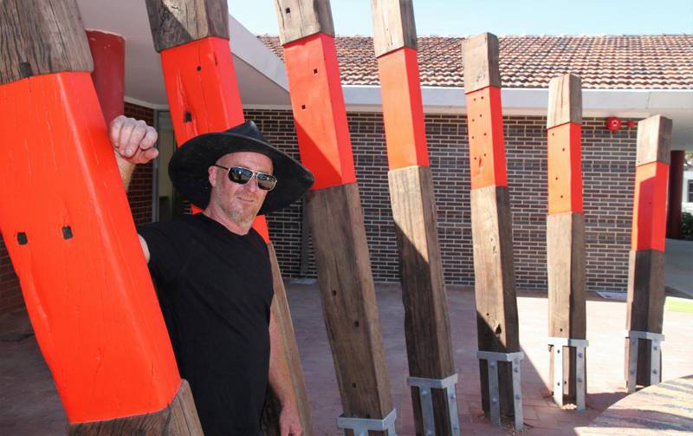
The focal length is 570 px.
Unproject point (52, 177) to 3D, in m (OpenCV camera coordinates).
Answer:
(-0.50, -0.07, 0.98)

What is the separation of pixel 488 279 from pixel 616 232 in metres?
6.95

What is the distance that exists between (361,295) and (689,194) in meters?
39.8

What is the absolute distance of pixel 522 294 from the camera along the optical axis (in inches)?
380

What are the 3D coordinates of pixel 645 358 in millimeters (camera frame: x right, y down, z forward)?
(2568, 1204, 4926)

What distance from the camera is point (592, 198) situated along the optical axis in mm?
9953

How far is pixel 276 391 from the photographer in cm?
217

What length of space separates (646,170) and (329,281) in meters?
3.54

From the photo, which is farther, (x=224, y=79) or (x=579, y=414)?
(x=579, y=414)

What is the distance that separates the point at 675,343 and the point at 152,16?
6889 mm

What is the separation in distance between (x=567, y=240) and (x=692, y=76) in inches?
263

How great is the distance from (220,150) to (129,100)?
27.2 feet

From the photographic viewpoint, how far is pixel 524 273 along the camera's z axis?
1012 centimetres

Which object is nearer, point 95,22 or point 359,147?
point 95,22

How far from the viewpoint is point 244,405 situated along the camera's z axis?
74.9 inches

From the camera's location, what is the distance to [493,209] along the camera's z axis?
3943 mm

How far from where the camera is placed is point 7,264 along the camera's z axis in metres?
7.36

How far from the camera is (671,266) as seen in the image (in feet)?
43.2

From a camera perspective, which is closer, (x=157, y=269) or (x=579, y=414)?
(x=157, y=269)

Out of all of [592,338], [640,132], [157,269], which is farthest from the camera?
[592,338]

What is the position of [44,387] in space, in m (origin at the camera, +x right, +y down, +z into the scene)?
(-2.52, 1.42, 4.80)

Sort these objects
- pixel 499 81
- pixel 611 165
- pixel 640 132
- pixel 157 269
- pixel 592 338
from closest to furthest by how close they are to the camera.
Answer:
pixel 157 269 < pixel 499 81 < pixel 640 132 < pixel 592 338 < pixel 611 165

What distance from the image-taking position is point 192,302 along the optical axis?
1778mm
